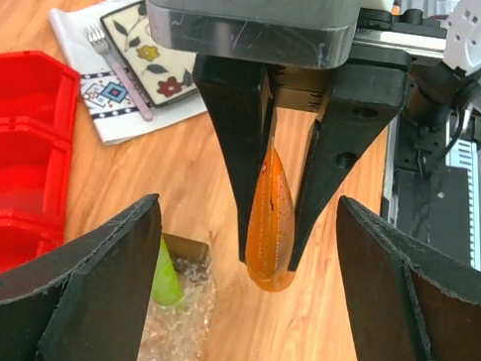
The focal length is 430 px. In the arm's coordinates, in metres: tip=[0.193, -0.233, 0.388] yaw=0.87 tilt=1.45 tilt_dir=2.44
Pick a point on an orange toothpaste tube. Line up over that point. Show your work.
Orange toothpaste tube: pixel (270, 209)
Where the gripper would land: (247, 204)
Gap right in the image: about 0.008 m
Gap up in the image: about -0.003 m
Image right, in the arm's axes = (cos(yaw), sin(yaw)) = (cos(0.87), sin(0.87)) = (0.645, 0.764)
Image up, in the arm's axes = (-sin(yaw), cos(yaw)) = (-0.764, 0.645)
Move = gap right * image right + gap up * image up = 0.008 * (0.645, 0.764) + (-0.003) * (-0.764, 0.645) = (0.007, 0.004) m
Goal = tip + move = (0.193, -0.233) + (0.007, 0.004) = (0.200, -0.229) m
Length of the move = sqrt(0.007^2 + 0.004^2) = 0.008 m
Lined up already (within 0.02 m)? 0.008 < 0.02, so yes
